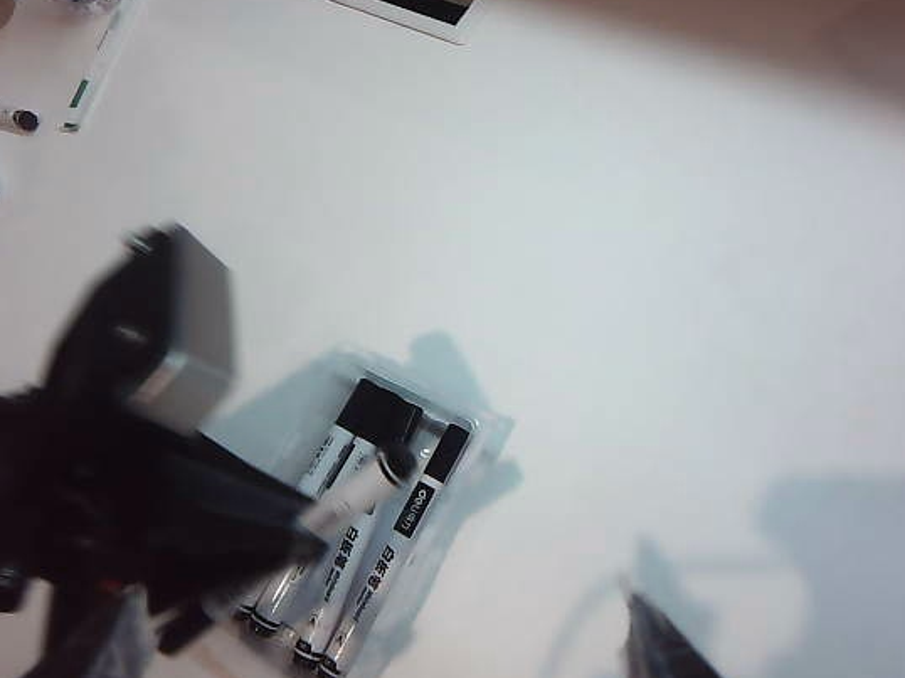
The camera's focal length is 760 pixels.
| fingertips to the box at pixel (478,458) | 33.6 centimeters |
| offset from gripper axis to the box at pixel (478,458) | right: 1.7 centimeters; down: 21.9 centimeters |
